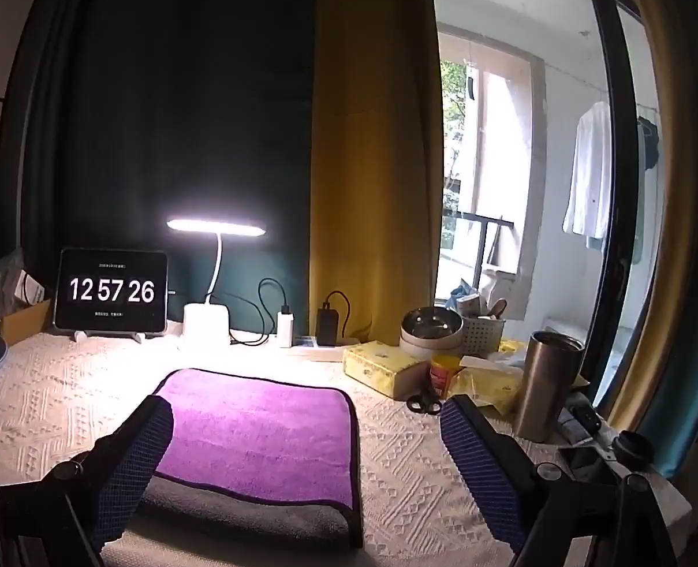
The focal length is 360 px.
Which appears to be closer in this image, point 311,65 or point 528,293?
point 311,65

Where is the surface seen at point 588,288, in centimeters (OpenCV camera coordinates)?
(182.5, 2.2, 225.4)

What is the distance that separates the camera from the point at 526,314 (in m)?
2.384

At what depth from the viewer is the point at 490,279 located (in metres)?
2.418

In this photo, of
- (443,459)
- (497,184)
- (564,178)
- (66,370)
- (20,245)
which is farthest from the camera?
(497,184)

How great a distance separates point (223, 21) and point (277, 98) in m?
0.231

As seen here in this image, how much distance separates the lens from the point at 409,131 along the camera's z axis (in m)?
0.634

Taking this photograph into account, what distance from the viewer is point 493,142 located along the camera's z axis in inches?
94.32

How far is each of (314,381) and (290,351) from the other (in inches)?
3.92

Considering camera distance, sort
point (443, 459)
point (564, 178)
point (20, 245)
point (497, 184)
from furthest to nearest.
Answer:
1. point (497, 184)
2. point (564, 178)
3. point (20, 245)
4. point (443, 459)

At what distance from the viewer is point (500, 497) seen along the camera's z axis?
0.071m

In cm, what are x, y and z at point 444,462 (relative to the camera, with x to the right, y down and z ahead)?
(12.5, 22.1, 39.3)

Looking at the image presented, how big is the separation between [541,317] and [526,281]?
31.4cm

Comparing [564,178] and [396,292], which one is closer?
[396,292]

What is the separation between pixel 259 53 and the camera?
1.937 feet

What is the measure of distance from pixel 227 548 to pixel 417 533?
17.9 cm

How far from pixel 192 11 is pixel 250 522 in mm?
896

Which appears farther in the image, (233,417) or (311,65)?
(311,65)

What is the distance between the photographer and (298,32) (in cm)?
58.9

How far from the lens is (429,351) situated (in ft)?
1.997

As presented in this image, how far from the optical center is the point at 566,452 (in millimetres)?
391

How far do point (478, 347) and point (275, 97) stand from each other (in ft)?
2.065

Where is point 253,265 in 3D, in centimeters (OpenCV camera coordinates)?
(-19.2, -3.7, 69.7)
